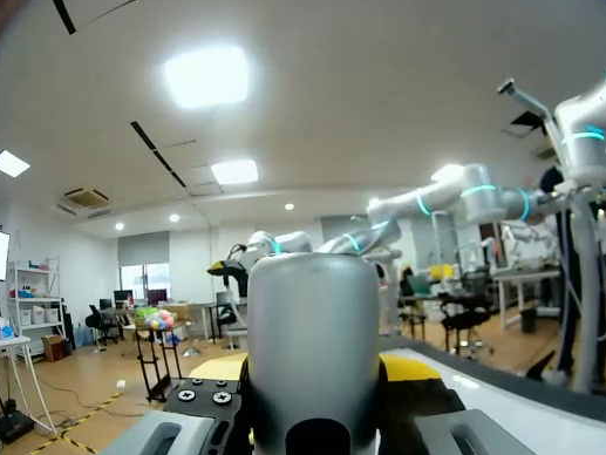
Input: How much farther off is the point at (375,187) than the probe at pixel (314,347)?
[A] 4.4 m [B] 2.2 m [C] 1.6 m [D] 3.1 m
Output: A
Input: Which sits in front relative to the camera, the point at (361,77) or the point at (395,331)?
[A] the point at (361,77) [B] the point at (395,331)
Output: A
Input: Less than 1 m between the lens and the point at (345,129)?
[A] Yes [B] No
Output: B
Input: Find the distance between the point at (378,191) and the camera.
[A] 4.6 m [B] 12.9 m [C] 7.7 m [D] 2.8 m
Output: A
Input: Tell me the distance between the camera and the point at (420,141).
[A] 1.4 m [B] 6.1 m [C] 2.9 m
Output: C
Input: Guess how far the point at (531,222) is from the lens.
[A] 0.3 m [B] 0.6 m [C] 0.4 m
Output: B
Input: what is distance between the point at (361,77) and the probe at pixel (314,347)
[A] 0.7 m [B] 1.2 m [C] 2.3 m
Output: C
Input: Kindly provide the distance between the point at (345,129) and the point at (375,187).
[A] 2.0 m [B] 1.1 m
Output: A
